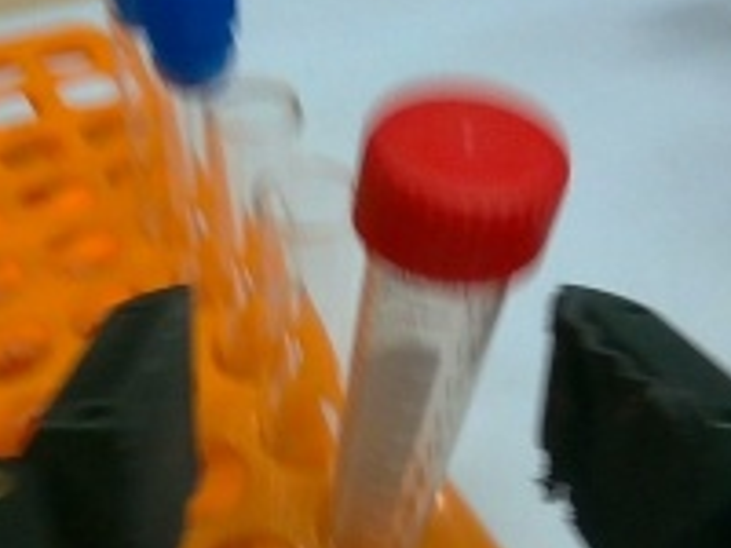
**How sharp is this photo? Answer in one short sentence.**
The photo is blurry and low in detail.

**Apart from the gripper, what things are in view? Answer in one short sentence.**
There is a clear tube with a red cap, something with a blue top, some open clear tubes and an orange rack on a pale surface.

**i need the depth for point (x=93, y=389)
In meters, please.**
0.075 m

**How far are the red-capped tube at (x=440, y=305) and point (x=484, y=389) from each other in meters?**
0.137 m

**Check whether the distance from the camera to the red-capped tube at (x=440, y=305) is below 0.05 m. Answer yes or no.**
No

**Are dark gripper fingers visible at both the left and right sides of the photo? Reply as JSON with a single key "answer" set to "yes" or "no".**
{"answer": "yes"}

